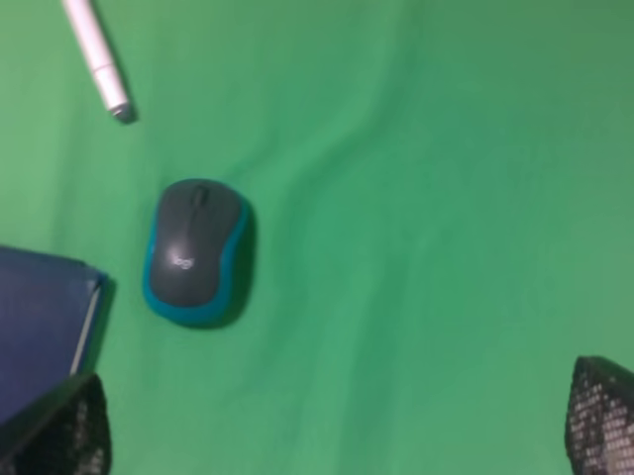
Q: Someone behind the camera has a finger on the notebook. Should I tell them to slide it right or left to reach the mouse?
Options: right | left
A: right
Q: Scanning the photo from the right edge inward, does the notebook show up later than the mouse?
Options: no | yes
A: yes
